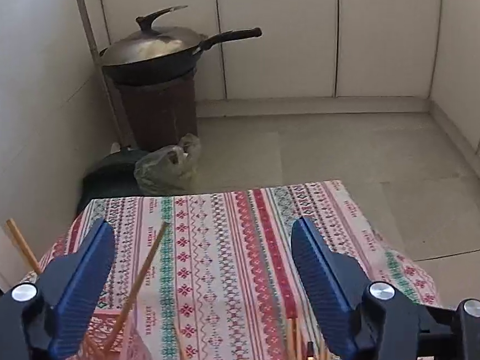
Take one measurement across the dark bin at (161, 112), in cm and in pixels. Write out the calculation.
Actual span: about 21.5 cm
Opposite edges: (127, 118), (195, 106)
Apparent span = sqrt((195 - 127)^2 + (118 - 106)^2) = 69 px
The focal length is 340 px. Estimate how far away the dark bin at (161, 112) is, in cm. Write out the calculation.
Distance = focal length * actual span / apparent span = 340 * 21.5 / 69 = 105.9 cm
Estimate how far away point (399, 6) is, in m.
0.955
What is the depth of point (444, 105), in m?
1.007
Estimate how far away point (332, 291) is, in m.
0.078
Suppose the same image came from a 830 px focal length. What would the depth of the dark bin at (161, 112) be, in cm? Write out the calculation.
Distance = focal length * actual span / apparent span = 830 * 21.5 / 69 = 258.6 cm
